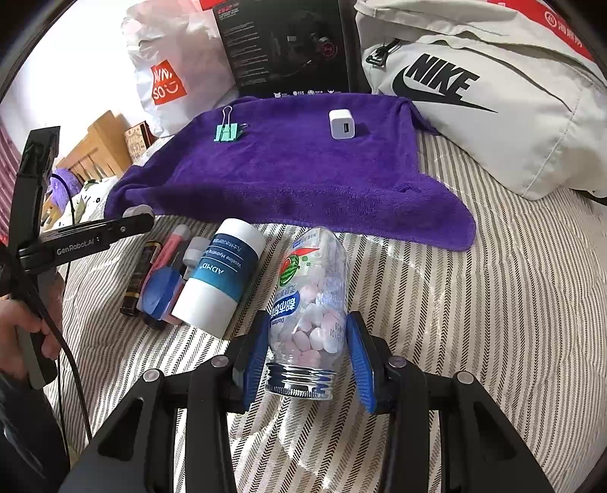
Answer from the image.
How big is the depth gap between the point at [499, 197] and the point at [474, 361] in cm? Roughly is fine.
Answer: 6 centimeters.
Given the point at [121, 286] and the point at [236, 163], return the one farther from the camera.
Answer: The point at [236, 163].
Along the optical axis, what's the offset from the point at [406, 247] to the point at [247, 125] in cm? Roughly is fine.
Answer: 15 centimeters.
camera to the point at [129, 164] distance pls
[cm] Roughly is fine.
Answer: 67 centimeters.
Distance between the point at [406, 247] and the point at [247, 125] please
[cm] Roughly is fine.
Answer: 29 centimeters.
